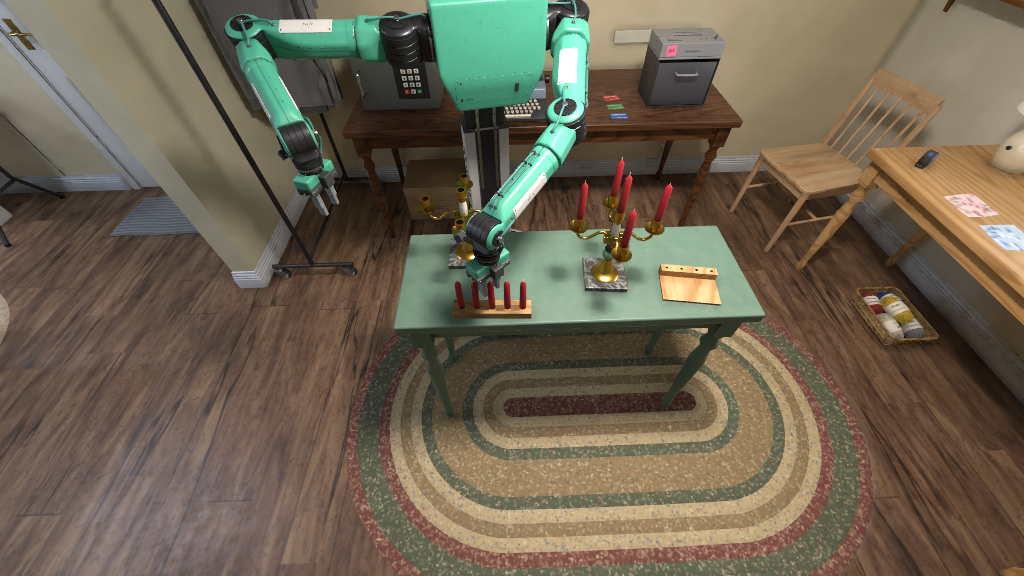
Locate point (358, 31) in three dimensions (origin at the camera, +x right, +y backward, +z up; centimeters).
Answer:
(-41.2, -104.8, 68.9)

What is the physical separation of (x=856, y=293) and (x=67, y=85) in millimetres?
4715

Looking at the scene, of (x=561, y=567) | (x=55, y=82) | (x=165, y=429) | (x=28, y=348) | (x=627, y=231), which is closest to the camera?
(x=627, y=231)

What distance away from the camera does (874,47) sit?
2.34 meters

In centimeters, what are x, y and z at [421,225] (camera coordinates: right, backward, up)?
(-60.6, -261.3, 41.8)

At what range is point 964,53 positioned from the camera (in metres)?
1.98

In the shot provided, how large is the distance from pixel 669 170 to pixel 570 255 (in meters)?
2.05

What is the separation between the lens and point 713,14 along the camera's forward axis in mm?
2178

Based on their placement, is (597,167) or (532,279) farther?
(597,167)

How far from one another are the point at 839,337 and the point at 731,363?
24.88 inches

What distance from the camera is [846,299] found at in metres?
2.18

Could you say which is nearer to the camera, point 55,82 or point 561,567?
point 561,567

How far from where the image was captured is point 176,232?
2.58 metres

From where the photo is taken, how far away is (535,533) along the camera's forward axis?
4.870 ft

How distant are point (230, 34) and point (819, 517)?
2.52m

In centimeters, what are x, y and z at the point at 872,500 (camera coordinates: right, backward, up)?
(143.0, -154.8, -84.3)

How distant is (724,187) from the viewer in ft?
9.33

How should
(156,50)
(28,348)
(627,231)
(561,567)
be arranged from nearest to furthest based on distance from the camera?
(627,231), (561,567), (156,50), (28,348)

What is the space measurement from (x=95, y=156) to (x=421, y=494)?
3.26m

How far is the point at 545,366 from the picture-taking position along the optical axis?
1.93 m

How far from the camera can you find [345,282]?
230.0 cm

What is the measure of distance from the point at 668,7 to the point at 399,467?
2.70 m
